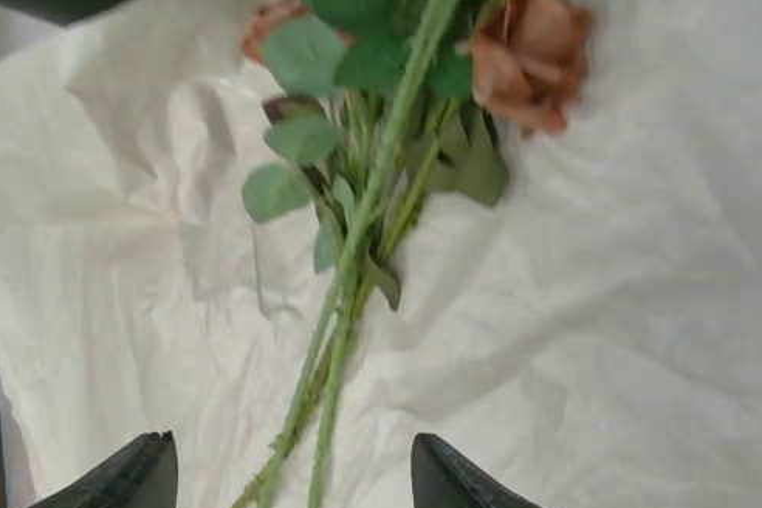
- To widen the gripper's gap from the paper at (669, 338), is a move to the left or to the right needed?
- left
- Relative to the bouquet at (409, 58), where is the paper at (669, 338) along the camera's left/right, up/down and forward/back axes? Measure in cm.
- right 8.0 cm / down 10.2 cm / back 2.6 cm
